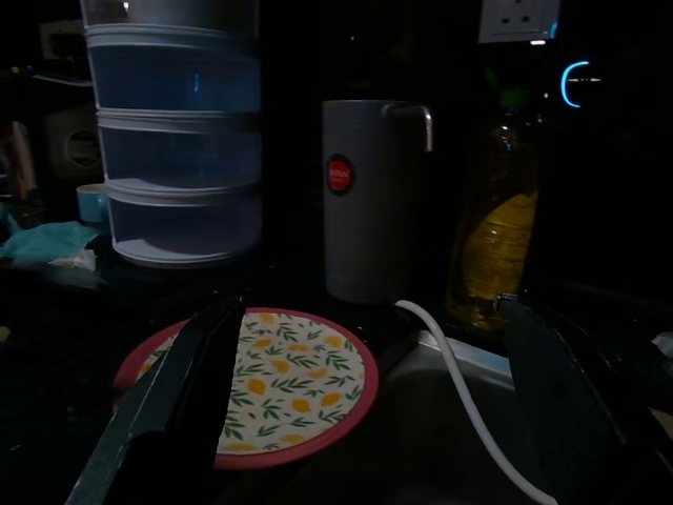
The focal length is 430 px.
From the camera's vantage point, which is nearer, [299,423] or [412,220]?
[299,423]

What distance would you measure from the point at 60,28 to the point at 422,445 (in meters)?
1.06

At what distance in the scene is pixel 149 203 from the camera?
0.58 metres

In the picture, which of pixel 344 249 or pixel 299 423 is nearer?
pixel 299 423

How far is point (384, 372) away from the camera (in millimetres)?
436

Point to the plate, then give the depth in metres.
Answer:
(285,384), 0.349 metres

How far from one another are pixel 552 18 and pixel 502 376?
1.219ft

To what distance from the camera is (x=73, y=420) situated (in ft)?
1.02

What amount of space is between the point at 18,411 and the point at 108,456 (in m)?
0.34

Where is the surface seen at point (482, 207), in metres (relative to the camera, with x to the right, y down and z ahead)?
(0.159, -0.035, 0.468)

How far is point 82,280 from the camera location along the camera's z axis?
0.54 metres

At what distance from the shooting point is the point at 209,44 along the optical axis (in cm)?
55.0

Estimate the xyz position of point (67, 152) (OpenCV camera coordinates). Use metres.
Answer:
(-0.473, -0.153, 0.750)

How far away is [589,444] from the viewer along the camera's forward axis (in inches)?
2.76

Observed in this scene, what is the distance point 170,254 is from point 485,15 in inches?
19.45

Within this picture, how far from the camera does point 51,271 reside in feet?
1.81

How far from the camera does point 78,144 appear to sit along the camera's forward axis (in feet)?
2.47
